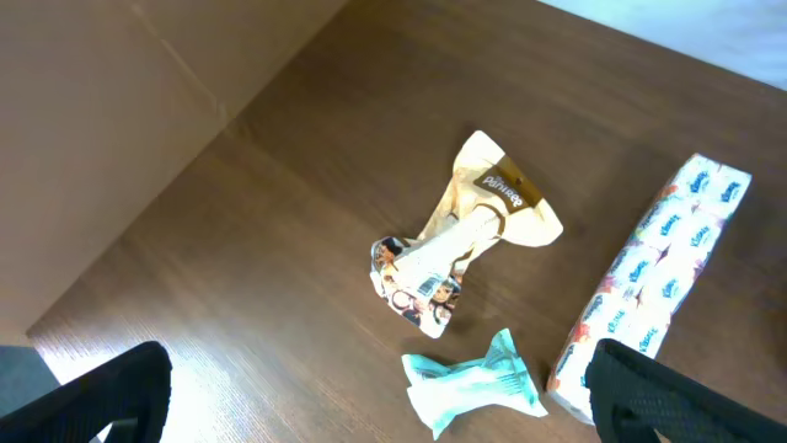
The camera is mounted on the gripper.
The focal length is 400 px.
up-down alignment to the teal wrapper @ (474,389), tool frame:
23 centimeters down
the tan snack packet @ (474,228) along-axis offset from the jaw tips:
31 centimeters
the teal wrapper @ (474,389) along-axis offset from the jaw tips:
19 centimeters
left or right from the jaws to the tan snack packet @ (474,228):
right
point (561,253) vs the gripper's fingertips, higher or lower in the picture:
higher
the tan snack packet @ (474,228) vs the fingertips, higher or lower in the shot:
higher
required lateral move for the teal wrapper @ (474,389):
right
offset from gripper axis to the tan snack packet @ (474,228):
9 centimeters right, 12 centimeters down
